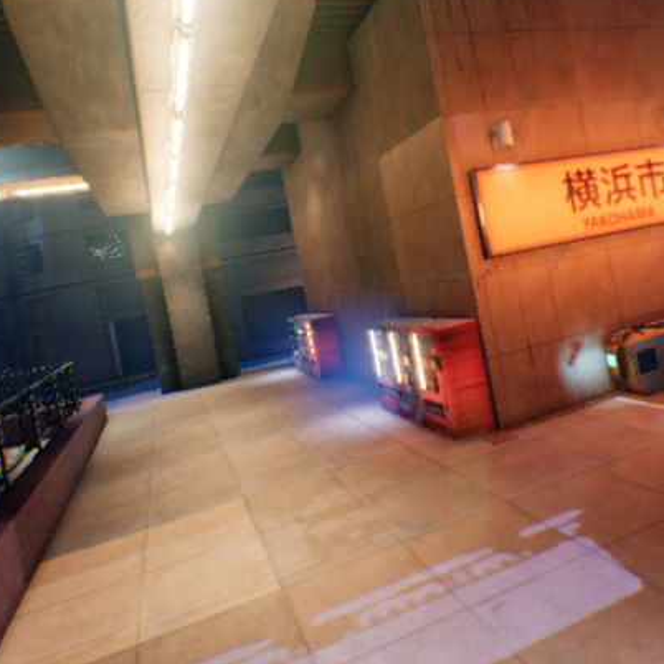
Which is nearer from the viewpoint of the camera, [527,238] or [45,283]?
[527,238]

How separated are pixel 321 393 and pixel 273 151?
26.7 feet

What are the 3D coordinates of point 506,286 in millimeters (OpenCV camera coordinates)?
(3254, -889, 9726)

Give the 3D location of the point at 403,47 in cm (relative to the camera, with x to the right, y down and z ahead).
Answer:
(142, -563, 977)

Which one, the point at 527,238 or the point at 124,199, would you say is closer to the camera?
the point at 527,238

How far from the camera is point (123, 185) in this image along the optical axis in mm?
14278

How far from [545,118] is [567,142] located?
67 centimetres

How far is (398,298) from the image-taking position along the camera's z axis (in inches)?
498

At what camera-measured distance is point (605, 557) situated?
18.3 feet

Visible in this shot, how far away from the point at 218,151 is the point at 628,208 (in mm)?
8346

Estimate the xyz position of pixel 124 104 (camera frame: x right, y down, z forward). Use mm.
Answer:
(-3723, -4110, 9175)

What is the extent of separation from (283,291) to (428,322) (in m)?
27.0

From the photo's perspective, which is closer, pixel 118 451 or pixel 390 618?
pixel 390 618

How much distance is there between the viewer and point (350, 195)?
14086 millimetres

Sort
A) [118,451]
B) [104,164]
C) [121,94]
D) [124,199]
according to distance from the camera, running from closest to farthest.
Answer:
[121,94] → [104,164] → [118,451] → [124,199]

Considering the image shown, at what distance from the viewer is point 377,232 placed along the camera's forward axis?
12968 mm

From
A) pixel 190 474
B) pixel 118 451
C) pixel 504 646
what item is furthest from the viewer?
pixel 118 451

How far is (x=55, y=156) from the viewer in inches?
603

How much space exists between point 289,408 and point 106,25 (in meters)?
10.0

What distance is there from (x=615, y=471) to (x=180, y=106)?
25.7 feet

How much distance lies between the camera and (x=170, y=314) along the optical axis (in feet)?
68.1

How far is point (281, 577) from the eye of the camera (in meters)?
6.52

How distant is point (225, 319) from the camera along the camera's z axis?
71.5 ft
